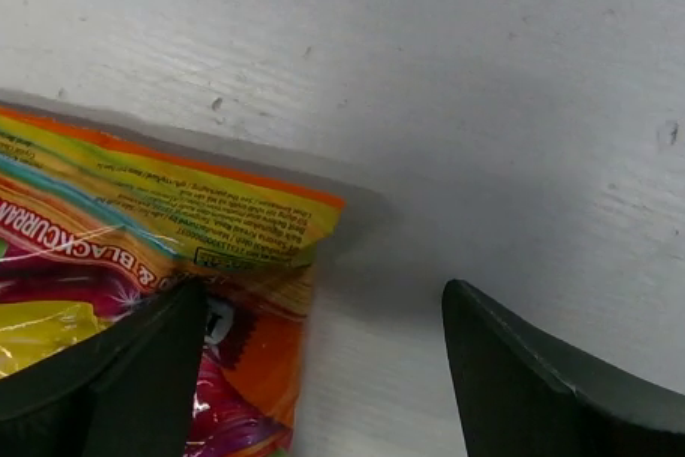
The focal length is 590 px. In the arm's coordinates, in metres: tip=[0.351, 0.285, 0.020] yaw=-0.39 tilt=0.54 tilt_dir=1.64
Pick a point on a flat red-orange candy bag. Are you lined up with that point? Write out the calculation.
Flat red-orange candy bag: at (62, 259)
Where the gripper would land: (333, 275)
Error right in the image ≈ -0.056 m
Error up in the image ≈ 0.014 m
Image right, in the arm's axes = (cos(yaw), sin(yaw)) = (cos(-0.39), sin(-0.39)) = (0.925, -0.380)
Image up, in the arm's axes = (-sin(yaw), cos(yaw)) = (0.380, 0.925)
Move = error right · image right + error up · image up = -0.056 · (0.925, -0.380) + 0.014 · (0.380, 0.925) = (-0.046, 0.034) m
New position = tip + move = (0.351, 0.285) + (-0.046, 0.034) = (0.305, 0.319) m
Distance to move = √((-0.046)² + 0.034²) = 0.057 m
Lined up (within 0.02 m)? 0.057 ≥ 0.02, so no
